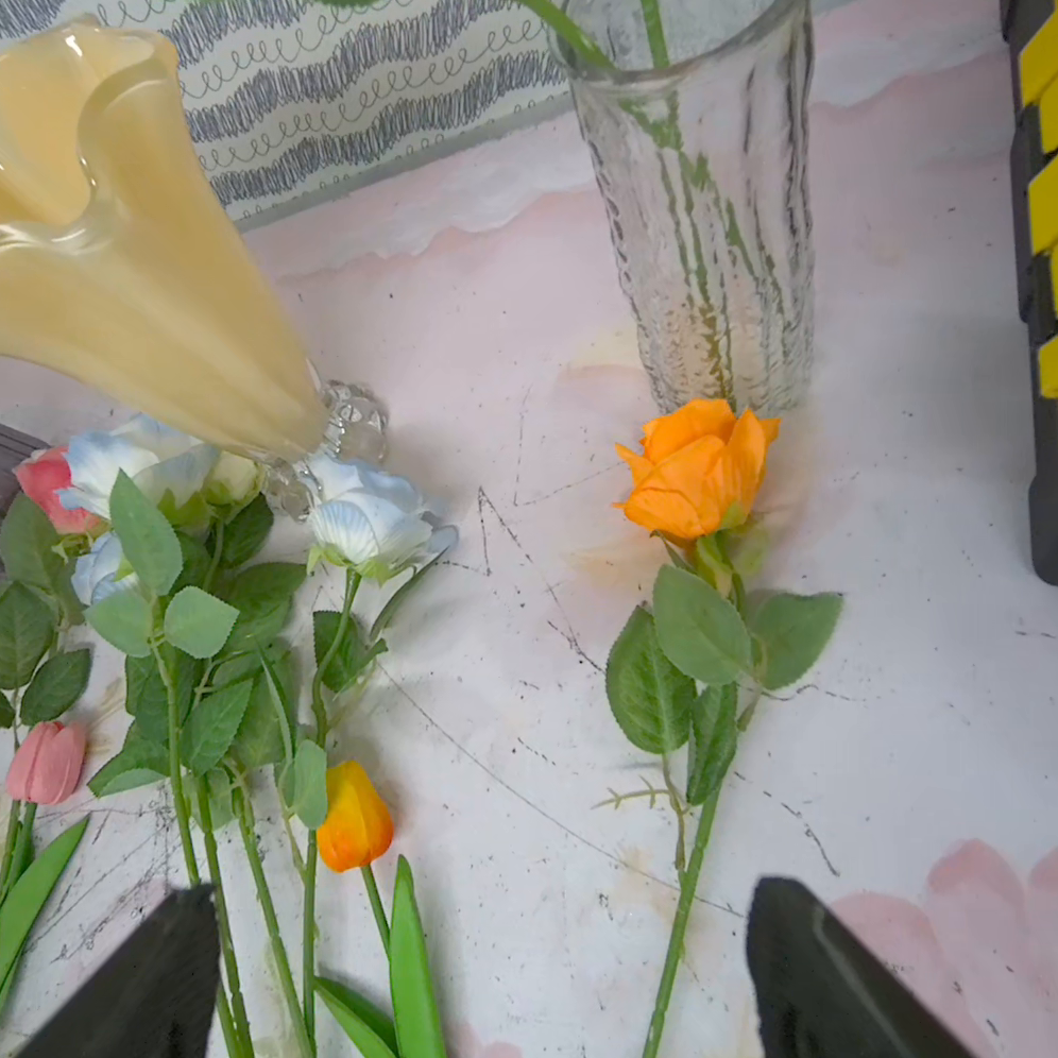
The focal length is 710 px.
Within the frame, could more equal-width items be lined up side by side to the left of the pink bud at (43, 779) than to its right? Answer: No.
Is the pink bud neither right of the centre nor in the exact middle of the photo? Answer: Yes.
